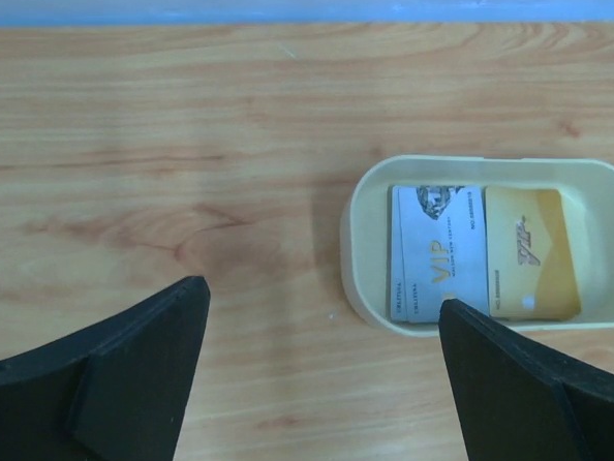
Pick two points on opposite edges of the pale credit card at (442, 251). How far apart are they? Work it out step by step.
Actual size: about 5.6 cm
Edges: (402, 255), (486, 248)
Size in pixels = sqrt((486 - 402)^2 + (255 - 248)^2) = 84 px
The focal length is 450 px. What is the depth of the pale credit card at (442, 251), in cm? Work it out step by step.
Distance = focal length * actual size / size in pixels = 450 * 5.6 / 84 = 30.0 cm
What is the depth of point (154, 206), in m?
0.271
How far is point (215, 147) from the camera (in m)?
0.282
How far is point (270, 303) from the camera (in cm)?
27.1
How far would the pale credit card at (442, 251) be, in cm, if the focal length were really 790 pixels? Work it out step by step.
Distance = focal length * actual size / size in pixels = 790 * 5.6 / 84 = 52.7 cm
